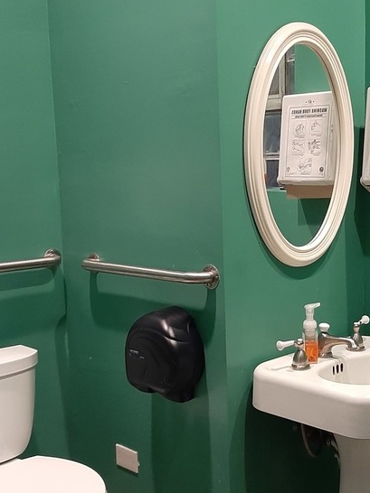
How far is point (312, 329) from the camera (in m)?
2.368
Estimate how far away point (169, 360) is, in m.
2.291
